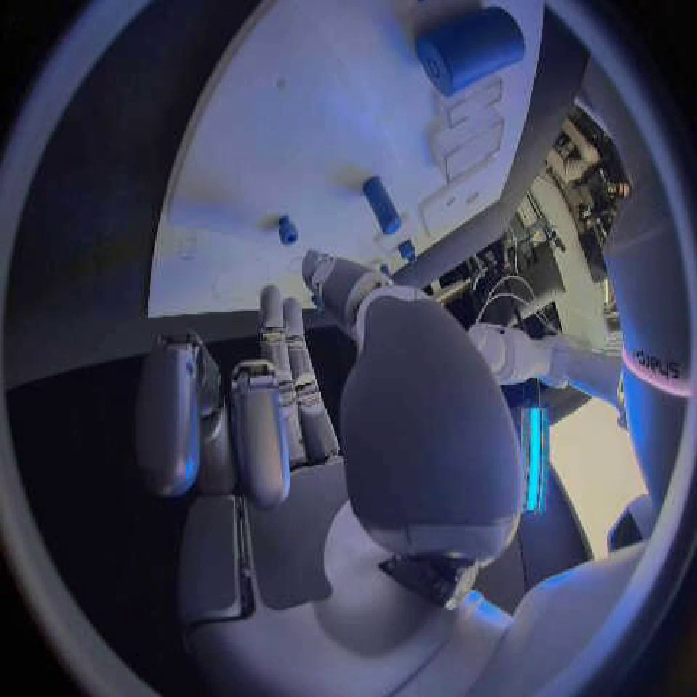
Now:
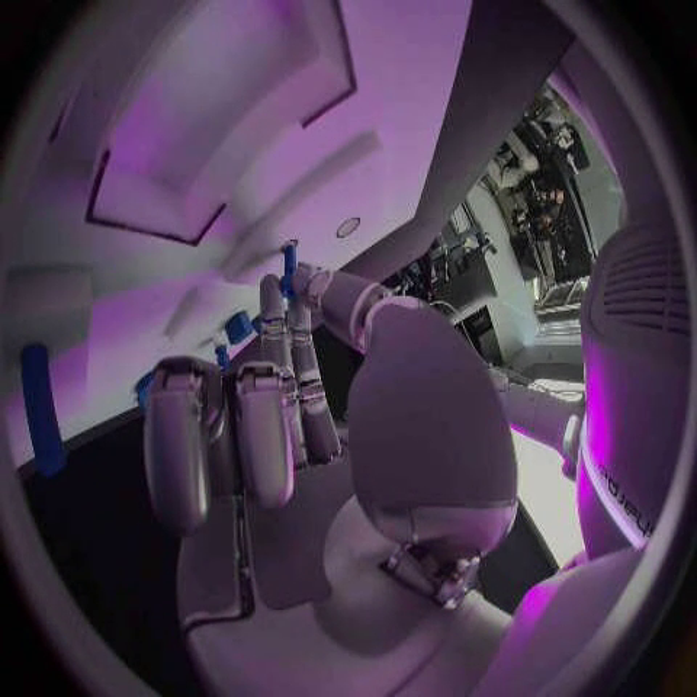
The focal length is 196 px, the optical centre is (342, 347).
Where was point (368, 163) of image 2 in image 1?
[486, 169]
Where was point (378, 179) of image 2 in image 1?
[487, 176]
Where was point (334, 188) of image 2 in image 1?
[475, 178]
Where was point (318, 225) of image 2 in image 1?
[462, 195]
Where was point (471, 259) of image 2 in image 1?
[539, 253]
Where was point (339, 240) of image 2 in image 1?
[463, 208]
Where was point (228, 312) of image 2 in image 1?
[404, 238]
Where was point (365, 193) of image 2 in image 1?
[481, 183]
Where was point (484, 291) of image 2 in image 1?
[553, 287]
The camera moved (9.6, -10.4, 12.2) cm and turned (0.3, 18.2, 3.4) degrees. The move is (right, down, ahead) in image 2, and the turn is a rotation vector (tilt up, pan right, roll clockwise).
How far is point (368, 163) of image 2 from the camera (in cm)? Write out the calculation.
In image 1: (486, 169)
Lens distortion: too large to triangulate
Depth ≈ 9.4 cm
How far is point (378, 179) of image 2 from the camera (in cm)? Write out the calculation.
In image 1: (487, 176)
Lens distortion: too large to triangulate
Depth ≈ 11.5 cm
